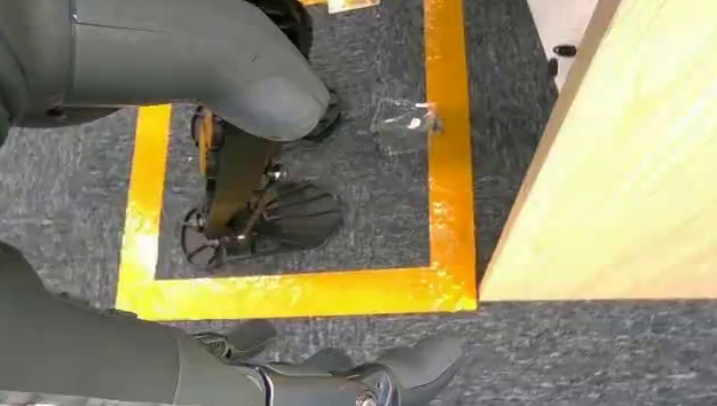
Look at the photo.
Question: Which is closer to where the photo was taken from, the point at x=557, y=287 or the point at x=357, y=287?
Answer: Pretty sure it's the point at x=557, y=287.

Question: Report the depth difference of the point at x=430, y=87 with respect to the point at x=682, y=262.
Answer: About 12.8 inches further away.

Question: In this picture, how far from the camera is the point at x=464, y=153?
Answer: Roughly 29.1 inches.

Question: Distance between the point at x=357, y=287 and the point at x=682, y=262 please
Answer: I get 15.0 inches.

